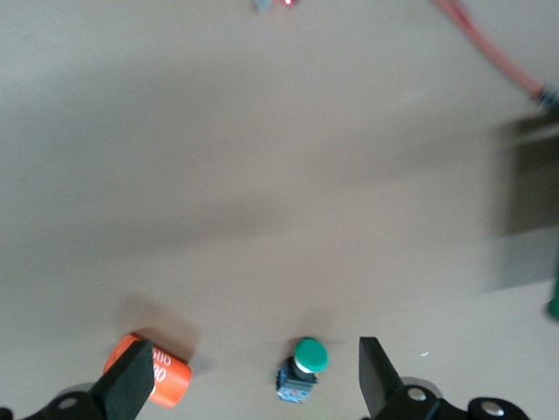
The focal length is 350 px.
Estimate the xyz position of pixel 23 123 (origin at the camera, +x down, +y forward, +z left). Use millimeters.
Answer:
(-65, 263, 193)

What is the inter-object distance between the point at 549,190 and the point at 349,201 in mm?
180

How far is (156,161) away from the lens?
0.926 feet

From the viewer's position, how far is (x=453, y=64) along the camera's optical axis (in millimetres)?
255

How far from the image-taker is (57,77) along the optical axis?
0.249m

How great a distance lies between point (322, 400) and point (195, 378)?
16.7cm

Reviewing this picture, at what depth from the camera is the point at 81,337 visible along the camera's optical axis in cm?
37.5

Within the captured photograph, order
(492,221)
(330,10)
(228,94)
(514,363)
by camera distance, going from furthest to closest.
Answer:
(514,363) → (492,221) → (228,94) → (330,10)

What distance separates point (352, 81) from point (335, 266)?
0.563 ft

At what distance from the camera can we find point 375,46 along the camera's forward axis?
24.7cm

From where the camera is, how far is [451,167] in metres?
0.295

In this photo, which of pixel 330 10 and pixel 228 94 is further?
pixel 228 94

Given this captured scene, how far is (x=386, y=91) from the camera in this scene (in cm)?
26.3

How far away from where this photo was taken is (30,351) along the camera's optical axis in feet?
1.253

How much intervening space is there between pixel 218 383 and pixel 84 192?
27.5 cm

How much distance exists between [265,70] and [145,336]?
301 millimetres

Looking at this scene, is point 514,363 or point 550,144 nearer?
point 550,144

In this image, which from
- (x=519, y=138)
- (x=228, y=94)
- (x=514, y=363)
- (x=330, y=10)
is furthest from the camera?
(x=514, y=363)

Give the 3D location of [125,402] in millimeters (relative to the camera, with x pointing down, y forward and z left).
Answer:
(68, 121, 54)

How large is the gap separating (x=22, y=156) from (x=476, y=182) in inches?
14.81

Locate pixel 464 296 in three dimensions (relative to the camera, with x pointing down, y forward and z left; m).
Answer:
(0.092, 0.367, -0.196)

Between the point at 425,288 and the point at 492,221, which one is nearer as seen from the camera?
the point at 492,221

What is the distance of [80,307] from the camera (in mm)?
354
